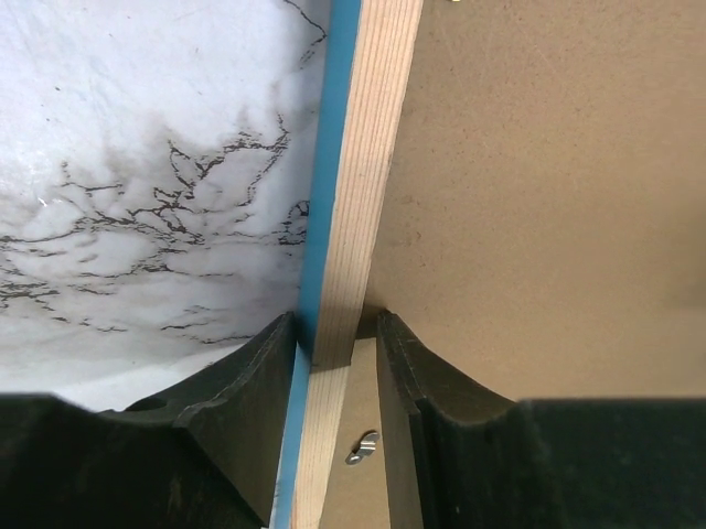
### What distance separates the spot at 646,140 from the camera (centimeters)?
16.1 cm

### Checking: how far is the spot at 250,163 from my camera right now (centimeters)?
11.8 cm

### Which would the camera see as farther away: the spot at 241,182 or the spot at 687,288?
The spot at 687,288

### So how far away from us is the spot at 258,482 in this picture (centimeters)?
9.5 cm

